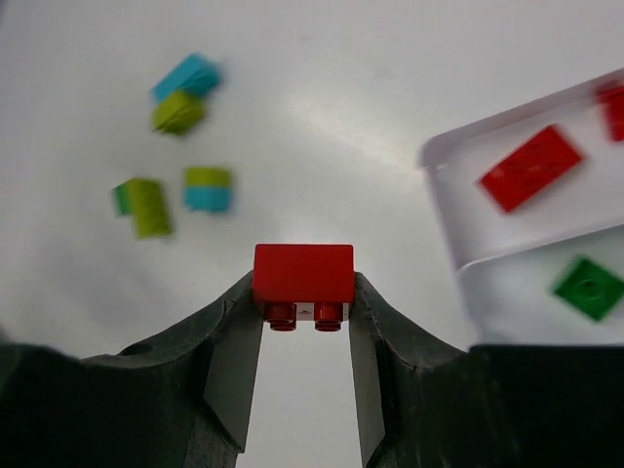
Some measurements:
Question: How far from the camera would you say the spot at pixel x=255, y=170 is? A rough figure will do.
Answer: 15 inches

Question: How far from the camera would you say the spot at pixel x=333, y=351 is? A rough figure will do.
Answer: 13 inches

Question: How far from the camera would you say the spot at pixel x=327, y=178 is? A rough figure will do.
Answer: 13 inches

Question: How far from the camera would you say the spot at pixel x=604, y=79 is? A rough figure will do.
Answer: 9 inches

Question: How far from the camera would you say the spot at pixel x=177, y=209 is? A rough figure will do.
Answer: 16 inches

